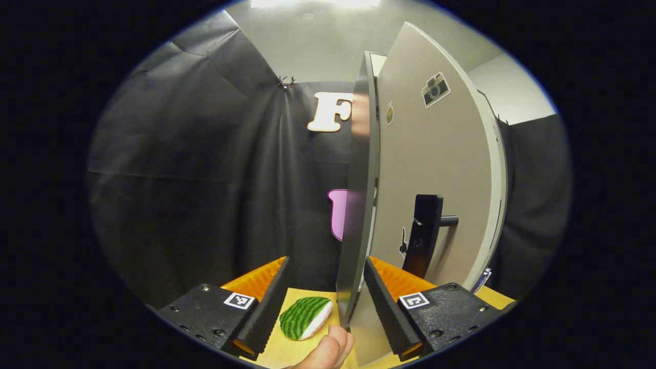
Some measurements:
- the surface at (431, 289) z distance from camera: 6.0 cm.
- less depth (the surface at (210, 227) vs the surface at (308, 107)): The surface at (210, 227).
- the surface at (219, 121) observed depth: 37.8 cm.
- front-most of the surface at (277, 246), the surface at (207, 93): The surface at (207, 93).
